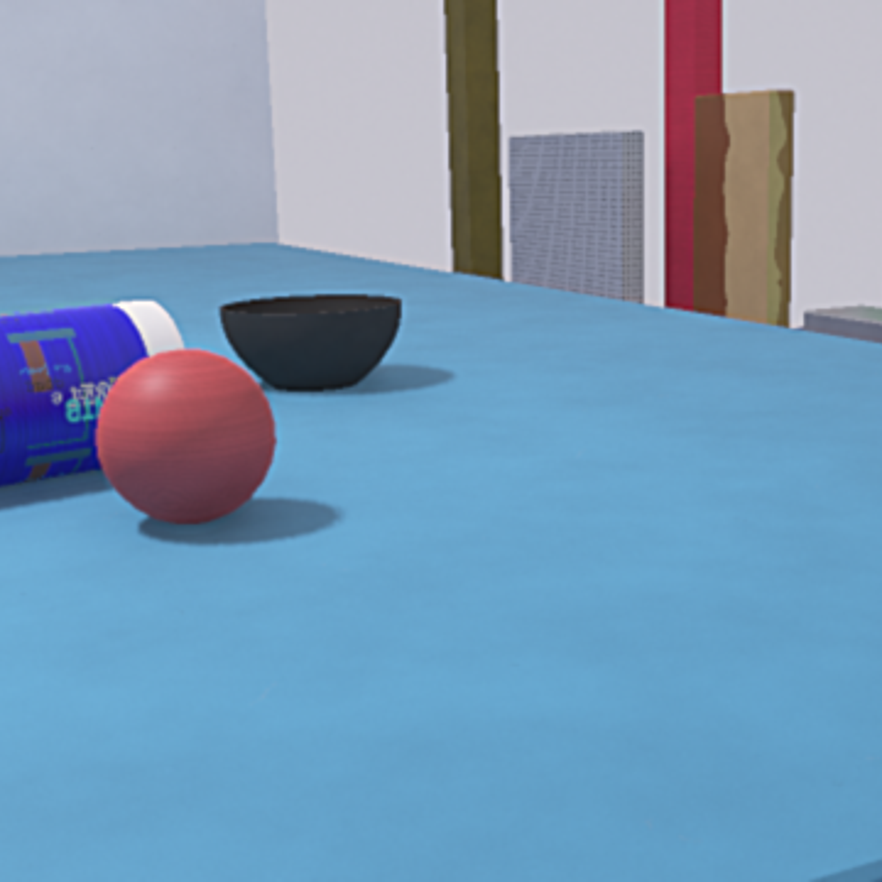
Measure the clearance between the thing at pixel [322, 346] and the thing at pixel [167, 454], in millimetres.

195

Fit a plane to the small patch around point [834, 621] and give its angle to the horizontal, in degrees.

0

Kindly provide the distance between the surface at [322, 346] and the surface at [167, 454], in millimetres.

255

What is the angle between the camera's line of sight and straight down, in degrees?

78

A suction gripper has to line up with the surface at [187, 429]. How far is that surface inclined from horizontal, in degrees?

75

